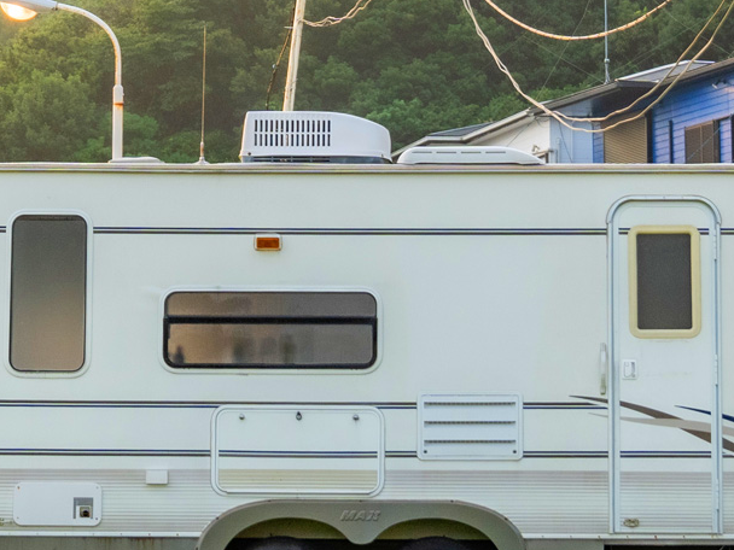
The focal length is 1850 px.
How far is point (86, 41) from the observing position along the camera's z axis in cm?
6285

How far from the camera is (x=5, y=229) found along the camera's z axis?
33.9ft

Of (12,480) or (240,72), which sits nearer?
(12,480)

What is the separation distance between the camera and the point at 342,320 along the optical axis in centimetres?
1025

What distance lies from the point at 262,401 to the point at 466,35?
50367 mm

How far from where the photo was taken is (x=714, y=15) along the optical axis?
55.4 meters

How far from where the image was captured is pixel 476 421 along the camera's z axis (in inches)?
400

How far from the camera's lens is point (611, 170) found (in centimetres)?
1029

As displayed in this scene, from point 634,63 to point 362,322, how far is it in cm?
4777

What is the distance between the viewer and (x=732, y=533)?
1016 centimetres

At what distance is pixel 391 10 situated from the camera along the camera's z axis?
59.5 meters

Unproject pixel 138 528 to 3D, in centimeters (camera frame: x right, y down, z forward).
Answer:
(-126, 140, 1018)

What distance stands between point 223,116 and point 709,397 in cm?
5143

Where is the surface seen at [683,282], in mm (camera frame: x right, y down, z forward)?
(1760, 44, 10267)

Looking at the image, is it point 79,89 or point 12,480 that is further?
point 79,89

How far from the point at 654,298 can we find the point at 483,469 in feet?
4.43

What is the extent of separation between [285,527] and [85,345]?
59.2 inches

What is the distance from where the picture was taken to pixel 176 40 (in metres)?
60.7

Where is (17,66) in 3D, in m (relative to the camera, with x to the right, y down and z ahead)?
(-11.79, -7.03, 62.56)

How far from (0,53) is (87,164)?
55905 mm

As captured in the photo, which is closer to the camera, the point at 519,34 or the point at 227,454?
the point at 227,454
